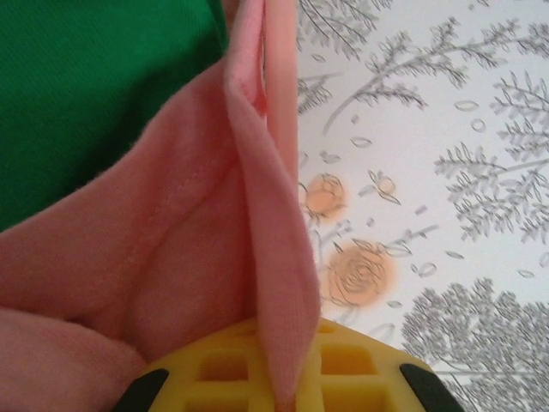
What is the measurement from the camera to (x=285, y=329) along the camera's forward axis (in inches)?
2.44

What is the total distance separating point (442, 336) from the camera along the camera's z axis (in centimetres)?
15.4

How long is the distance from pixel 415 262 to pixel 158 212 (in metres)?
0.119

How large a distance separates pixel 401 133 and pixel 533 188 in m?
0.072

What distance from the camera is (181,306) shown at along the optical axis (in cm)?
8.7

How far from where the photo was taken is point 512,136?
0.533 ft

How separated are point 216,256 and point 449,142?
0.129 metres

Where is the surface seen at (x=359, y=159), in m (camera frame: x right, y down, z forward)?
(0.038, -0.022, 0.156)

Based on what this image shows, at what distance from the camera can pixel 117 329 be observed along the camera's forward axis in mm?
89

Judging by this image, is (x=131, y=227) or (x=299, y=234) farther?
(x=131, y=227)

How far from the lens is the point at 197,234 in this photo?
0.301 feet

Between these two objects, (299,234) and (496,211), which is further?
(496,211)

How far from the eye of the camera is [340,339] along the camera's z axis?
0.074m

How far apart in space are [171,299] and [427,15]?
17.3 cm

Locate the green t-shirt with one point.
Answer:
(86,86)

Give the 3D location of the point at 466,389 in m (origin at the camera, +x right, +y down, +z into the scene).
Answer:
(0.088, 0.085, 0.154)

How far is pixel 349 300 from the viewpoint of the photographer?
0.499ft

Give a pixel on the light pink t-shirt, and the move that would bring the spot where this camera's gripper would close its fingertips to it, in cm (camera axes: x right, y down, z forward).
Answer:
(171, 258), offset (-3.0, -2.0, -0.3)
